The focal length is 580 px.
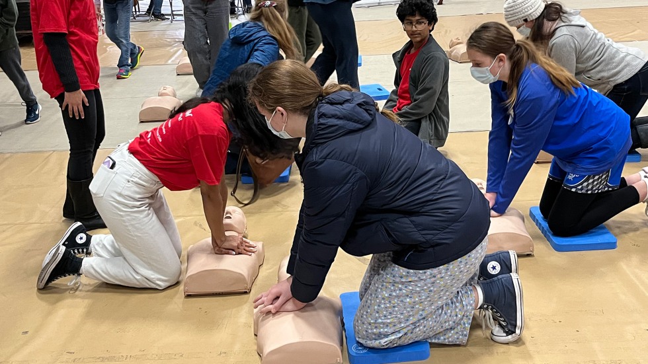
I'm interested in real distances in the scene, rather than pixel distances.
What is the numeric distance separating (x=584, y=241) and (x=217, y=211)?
1610mm

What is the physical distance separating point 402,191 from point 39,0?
1821 mm

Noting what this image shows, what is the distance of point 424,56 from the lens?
10.2 feet

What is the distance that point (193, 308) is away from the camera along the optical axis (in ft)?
7.56

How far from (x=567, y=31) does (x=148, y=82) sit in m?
3.94

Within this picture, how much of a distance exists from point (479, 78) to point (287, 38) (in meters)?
1.26

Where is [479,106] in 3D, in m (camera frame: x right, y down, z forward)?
(1.19, -0.58, 4.40)

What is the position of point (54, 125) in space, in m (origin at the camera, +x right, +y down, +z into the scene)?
(-2.08, -0.44, 4.44)

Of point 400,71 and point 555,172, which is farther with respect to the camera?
point 400,71

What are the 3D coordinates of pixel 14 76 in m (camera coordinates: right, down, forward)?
(-2.34, -0.80, 4.35)

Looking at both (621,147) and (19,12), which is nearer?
(621,147)

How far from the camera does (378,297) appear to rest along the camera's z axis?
6.19 feet

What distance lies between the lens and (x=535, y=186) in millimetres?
3160

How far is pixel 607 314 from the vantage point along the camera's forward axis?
7.08ft

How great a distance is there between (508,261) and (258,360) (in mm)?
977

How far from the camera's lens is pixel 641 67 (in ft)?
9.85

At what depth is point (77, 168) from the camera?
9.30ft

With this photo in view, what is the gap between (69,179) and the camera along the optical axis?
2.88 metres

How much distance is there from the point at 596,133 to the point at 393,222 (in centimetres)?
118

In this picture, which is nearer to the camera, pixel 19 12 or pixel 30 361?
pixel 30 361

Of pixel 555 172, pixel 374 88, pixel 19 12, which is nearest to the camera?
pixel 555 172

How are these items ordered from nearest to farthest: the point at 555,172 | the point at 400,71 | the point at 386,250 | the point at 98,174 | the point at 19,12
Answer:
the point at 386,250 < the point at 98,174 < the point at 555,172 < the point at 400,71 < the point at 19,12

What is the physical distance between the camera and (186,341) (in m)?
2.13
